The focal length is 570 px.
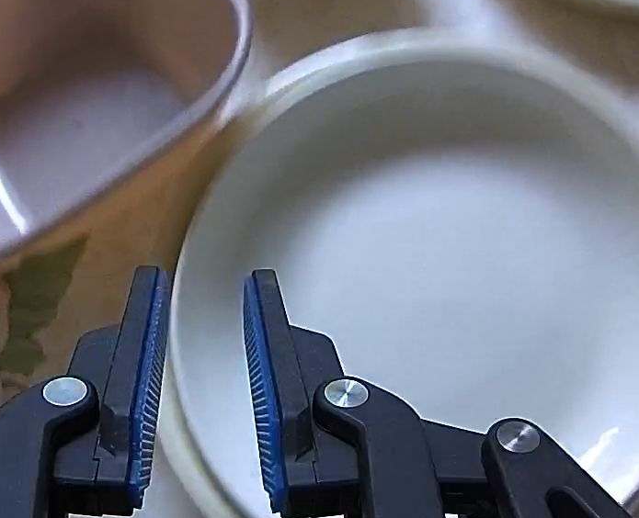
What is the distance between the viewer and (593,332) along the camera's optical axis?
0.19 m

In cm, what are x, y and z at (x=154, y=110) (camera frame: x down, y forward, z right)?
(-6.4, 23.2, -7.1)

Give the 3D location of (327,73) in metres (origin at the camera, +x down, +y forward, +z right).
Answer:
(-0.063, 0.185, 0.004)

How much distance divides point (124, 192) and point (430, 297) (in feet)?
0.35

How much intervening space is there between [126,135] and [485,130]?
0.488 ft

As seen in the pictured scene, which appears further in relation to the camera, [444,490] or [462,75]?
[462,75]

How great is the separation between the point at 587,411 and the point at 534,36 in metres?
0.17

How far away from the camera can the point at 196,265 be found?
0.562 ft

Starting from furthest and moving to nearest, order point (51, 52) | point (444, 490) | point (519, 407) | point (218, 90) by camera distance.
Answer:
point (51, 52), point (519, 407), point (218, 90), point (444, 490)

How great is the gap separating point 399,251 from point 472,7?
0.432 feet

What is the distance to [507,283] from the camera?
0.636ft

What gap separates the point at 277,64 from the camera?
237 mm

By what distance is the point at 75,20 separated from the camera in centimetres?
23.7

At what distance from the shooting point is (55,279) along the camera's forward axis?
21.2 cm

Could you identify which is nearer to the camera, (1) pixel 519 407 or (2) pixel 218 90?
(2) pixel 218 90

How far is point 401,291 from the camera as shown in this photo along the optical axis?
19.1cm

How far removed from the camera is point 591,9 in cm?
24.3

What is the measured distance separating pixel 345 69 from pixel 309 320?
0.09 metres

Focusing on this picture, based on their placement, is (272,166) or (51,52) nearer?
(272,166)

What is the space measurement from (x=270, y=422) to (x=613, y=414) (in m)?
0.15

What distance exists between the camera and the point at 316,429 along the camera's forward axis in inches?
3.04

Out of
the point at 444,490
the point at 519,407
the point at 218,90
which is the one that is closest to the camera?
the point at 444,490

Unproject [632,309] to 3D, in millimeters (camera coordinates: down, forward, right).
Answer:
(24, 187, 116)
